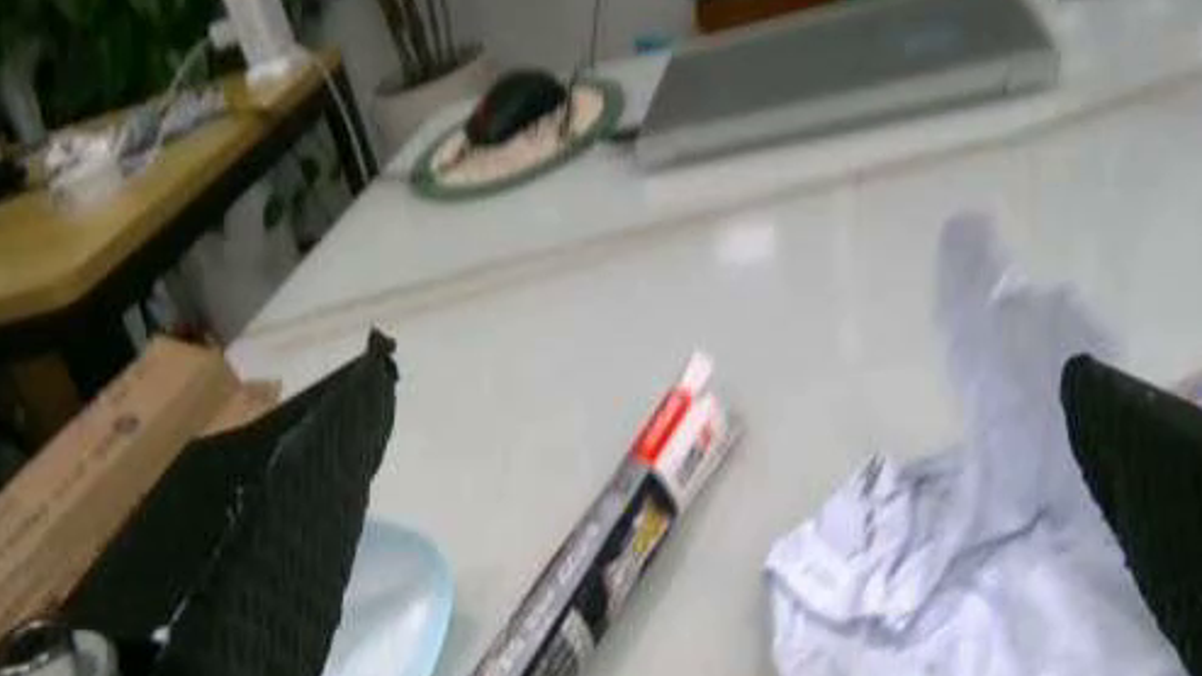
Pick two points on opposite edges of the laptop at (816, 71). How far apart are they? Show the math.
Physical size ≈ 30.6 cm
Opposite edges: (650, 106), (1043, 24)
Apparent size = √((1043 − 650)² + (106 − 24)²) = 401 px
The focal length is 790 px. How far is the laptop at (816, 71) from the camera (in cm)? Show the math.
Distance = focal length × physical size / apparent size = 790 × 30.6 / 401 = 60.3 cm
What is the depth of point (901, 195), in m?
0.494
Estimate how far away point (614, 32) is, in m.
2.539
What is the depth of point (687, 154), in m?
0.619
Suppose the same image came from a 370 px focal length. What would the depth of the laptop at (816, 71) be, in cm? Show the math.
Distance = focal length × physical size / apparent size = 370 × 30.6 / 401 = 28.2 cm
